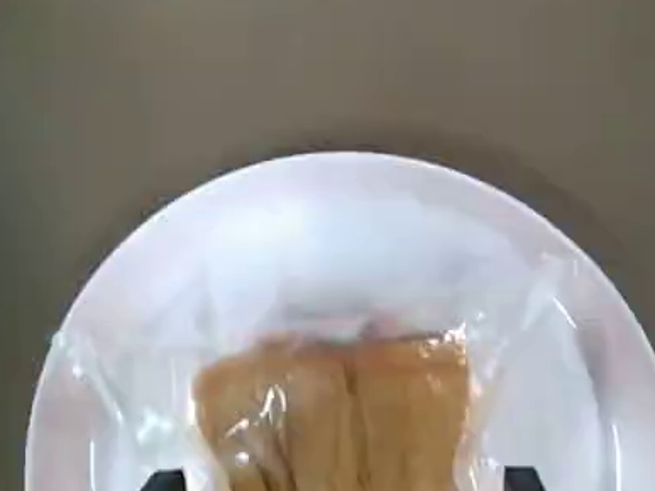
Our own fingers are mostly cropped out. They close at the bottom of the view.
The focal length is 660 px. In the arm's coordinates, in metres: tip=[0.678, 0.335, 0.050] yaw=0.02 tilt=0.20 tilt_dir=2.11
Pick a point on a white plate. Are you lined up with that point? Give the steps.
White plate: at (349, 202)
Where the gripper would land: (364, 455)
Gap right in the image ≈ -0.005 m
Gap up in the image ≈ 0.071 m
Image right, in the arm's axes = (cos(yaw), sin(yaw)) = (cos(0.02), sin(0.02)) = (1.000, 0.020)
Image up, in the arm's axes = (-sin(yaw), cos(yaw)) = (-0.020, 1.000)
Move = gap right * image right + gap up * image up = -0.005 * (1.000, 0.020) + 0.071 * (-0.020, 1.000) = (-0.006, 0.071) m
Target = tip + move = (0.678, 0.335) + (-0.006, 0.071) = (0.672, 0.406) m
Length of the move = sqrt((-0.006)^2 + 0.071^2) = 0.071 m
Lined up (within 0.02 m)? 0.071 >= 0.02, so no
